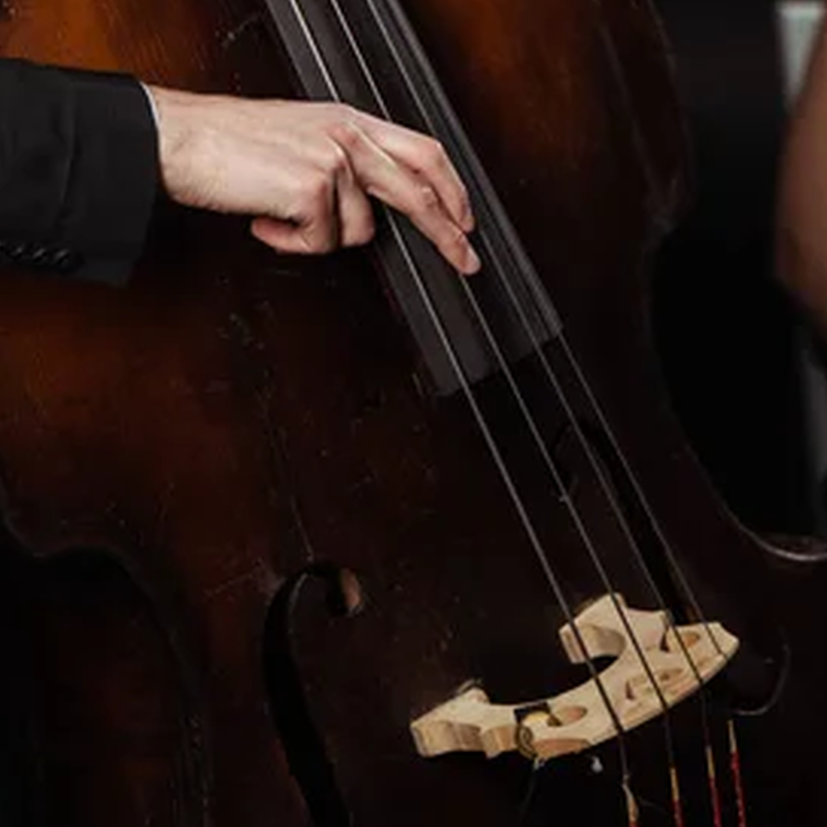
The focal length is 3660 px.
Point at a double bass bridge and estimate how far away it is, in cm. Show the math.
Location: (597, 700)
Endpoints: (421, 755), (731, 633)
Apparent size = √((731 - 421)² + (755 - 633)²) = 333 px
True size ≈ 14.7 cm
Distance from the camera = focal length · true size / apparent size = 3660 · 14.7 / 333 = 161.6 cm
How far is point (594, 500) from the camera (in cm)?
167.7
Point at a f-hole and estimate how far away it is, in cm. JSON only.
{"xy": [308, 779], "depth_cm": 158.6}
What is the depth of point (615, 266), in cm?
175.6
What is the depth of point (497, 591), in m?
1.64
